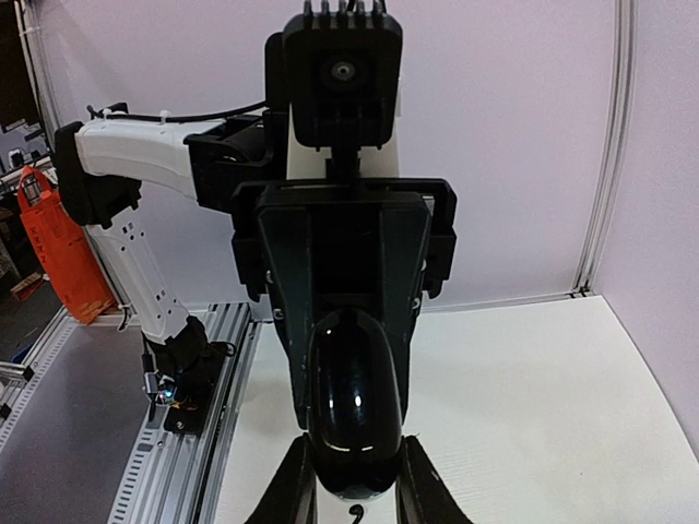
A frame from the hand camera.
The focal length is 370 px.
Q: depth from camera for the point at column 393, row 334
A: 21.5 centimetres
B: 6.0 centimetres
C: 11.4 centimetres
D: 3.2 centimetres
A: C
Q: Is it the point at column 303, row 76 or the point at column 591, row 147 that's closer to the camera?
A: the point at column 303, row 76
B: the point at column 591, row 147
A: A
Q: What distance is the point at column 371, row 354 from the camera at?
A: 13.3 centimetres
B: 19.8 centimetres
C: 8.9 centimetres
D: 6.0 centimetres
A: C
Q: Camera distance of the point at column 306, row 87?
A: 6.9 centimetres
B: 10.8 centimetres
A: B
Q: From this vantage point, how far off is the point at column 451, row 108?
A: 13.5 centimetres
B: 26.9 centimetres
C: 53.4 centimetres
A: C
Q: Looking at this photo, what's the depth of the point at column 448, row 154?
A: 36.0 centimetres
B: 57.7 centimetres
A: B
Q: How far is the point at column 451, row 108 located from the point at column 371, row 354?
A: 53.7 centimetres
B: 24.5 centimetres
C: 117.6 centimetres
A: A
